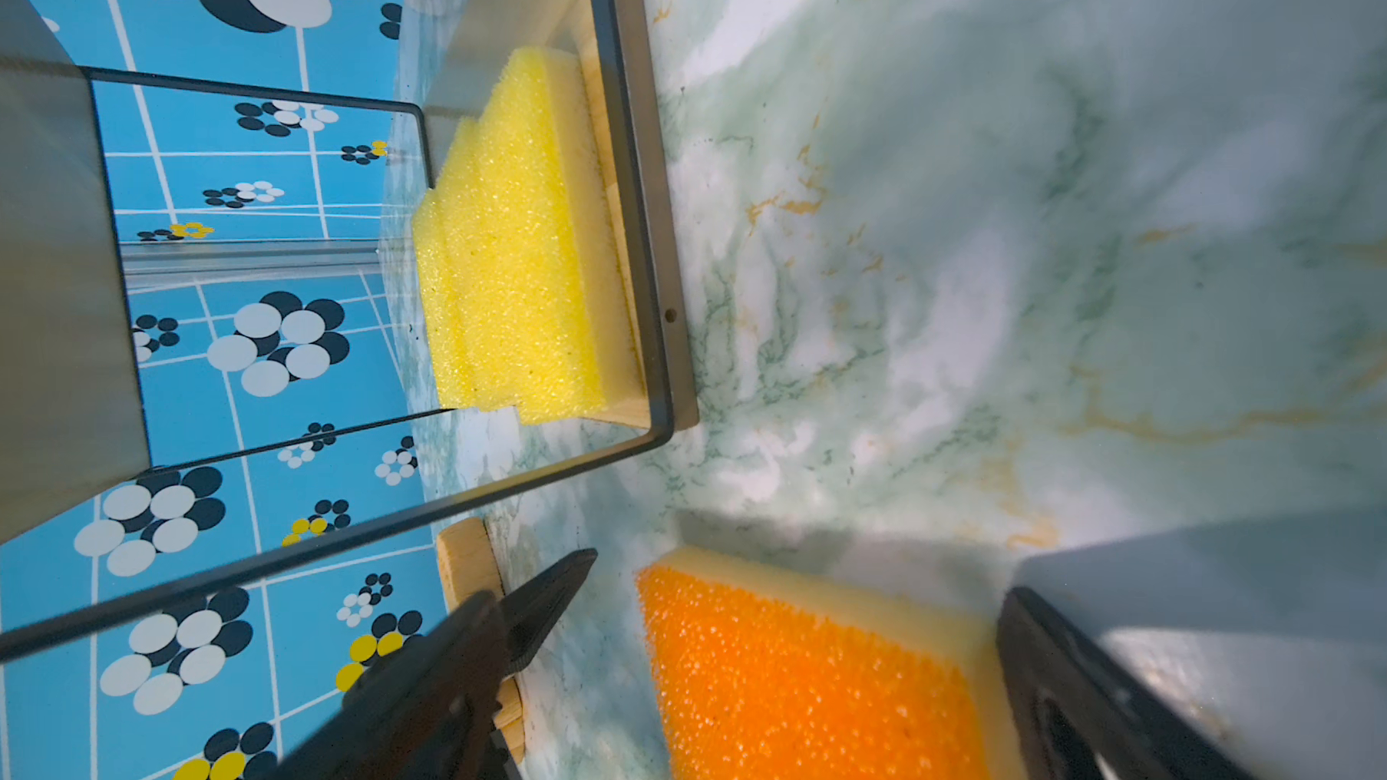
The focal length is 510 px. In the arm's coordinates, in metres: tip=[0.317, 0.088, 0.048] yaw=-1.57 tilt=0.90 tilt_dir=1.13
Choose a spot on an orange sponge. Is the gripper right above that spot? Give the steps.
Orange sponge: pixel (826, 689)
Where the gripper would land: (872, 538)
Error right in the image: about 0.002 m
Error up in the image: about -0.025 m
Image right, in the arm's axes = (cos(yaw), sin(yaw)) = (cos(-1.57), sin(-1.57)) = (0.001, -1.000)
Image up, in the arm's axes = (-sin(yaw), cos(yaw)) = (1.000, 0.001)
Move = error right * image right + error up * image up = 0.002 * (0.001, -1.000) + (-0.025) * (1.000, 0.001) = (-0.025, -0.002) m
Target = tip + move = (0.317, 0.088) + (-0.025, -0.002) = (0.292, 0.086) m
Length of the move = sqrt((-0.025)^2 + (-0.002)^2) = 0.025 m
Lined up (within 0.02 m)? 0.025 >= 0.02, so no
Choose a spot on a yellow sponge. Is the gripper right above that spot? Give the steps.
Yellow sponge: pixel (549, 359)
Where the gripper would land: (872, 538)
Error right in the image: about -0.108 m
Error up in the image: about 0.028 m
Image right, in the arm's axes = (cos(yaw), sin(yaw)) = (cos(-1.57), sin(-1.57)) = (0.001, -1.000)
Image up, in the arm's axes = (-sin(yaw), cos(yaw)) = (1.000, 0.001)
Move = error right * image right + error up * image up = -0.108 * (0.001, -1.000) + 0.028 * (1.000, 0.001) = (0.028, 0.108) m
Target = tip + move = (0.317, 0.088) + (0.028, 0.108) = (0.345, 0.196) m
Length of the move = sqrt(0.028^2 + 0.108^2) = 0.112 m
Lined up (within 0.02 m)? 0.112 >= 0.02, so no
